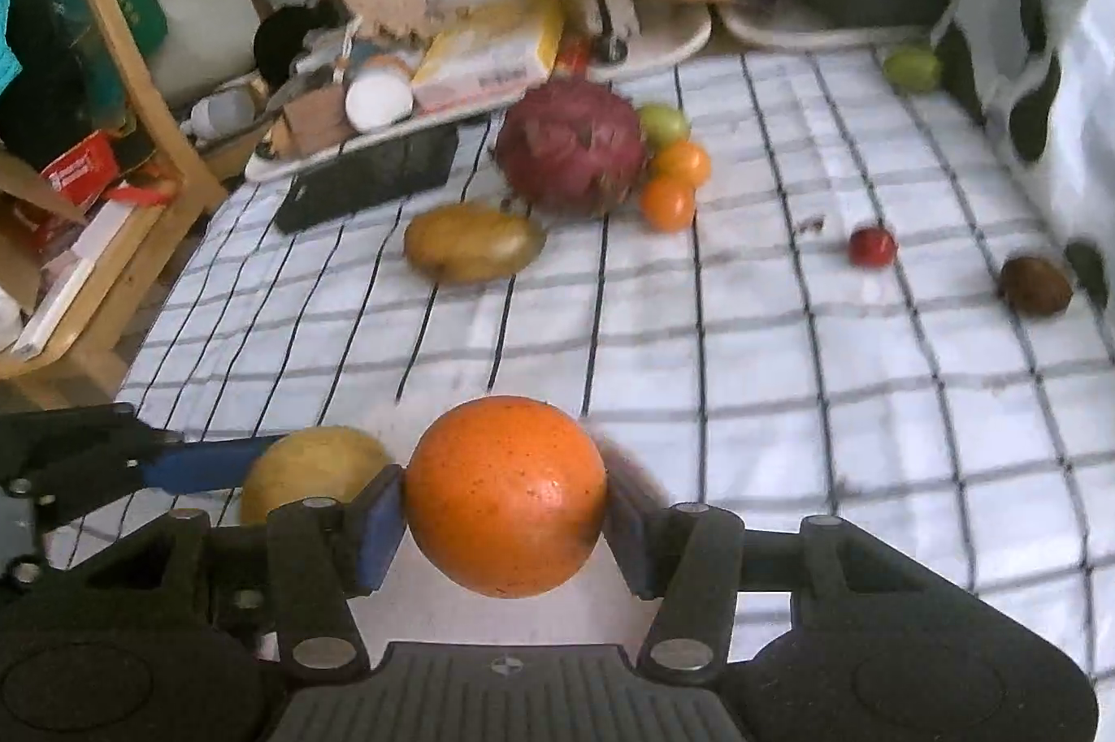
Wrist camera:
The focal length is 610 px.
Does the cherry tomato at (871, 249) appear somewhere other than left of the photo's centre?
yes
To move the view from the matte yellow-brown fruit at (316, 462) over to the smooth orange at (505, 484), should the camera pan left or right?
right
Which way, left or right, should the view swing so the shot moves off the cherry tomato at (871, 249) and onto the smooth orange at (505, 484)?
left
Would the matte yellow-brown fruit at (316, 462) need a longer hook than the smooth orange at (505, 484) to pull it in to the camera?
yes
